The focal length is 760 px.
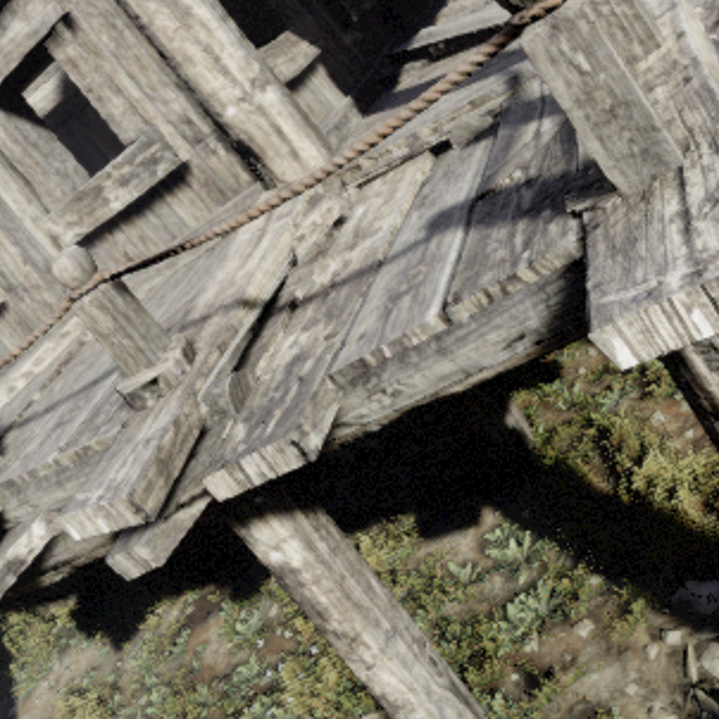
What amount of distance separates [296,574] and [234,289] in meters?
1.49

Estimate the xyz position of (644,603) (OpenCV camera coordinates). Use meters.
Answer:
(1.51, 1.31, 4.46)

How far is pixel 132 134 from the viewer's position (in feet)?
16.9

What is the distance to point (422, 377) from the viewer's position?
2839 mm

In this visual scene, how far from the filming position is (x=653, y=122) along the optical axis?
89.3 inches

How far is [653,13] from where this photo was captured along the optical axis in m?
3.63

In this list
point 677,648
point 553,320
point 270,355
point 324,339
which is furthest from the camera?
point 677,648

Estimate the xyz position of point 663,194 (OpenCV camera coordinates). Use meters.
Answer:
(0.84, -0.48, 2.26)

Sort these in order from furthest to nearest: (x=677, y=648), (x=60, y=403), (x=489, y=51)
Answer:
(x=60, y=403), (x=677, y=648), (x=489, y=51)

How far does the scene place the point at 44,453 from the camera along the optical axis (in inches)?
153

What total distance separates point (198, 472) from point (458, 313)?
1.21 meters

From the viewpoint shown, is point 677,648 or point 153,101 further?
point 153,101

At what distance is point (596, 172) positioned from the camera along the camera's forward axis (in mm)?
2682

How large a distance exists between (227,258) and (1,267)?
2848mm

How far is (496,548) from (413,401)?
2749 mm

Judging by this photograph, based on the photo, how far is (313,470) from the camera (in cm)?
650

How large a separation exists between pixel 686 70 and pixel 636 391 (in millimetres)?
3338

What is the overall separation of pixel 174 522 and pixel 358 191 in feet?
8.97

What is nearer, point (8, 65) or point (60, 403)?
point (60, 403)

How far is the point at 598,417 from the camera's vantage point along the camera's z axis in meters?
5.61

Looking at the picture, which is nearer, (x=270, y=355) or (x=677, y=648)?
(x=270, y=355)

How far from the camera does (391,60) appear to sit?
7280mm

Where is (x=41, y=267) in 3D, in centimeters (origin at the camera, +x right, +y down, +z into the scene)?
(-268, -78, 606)
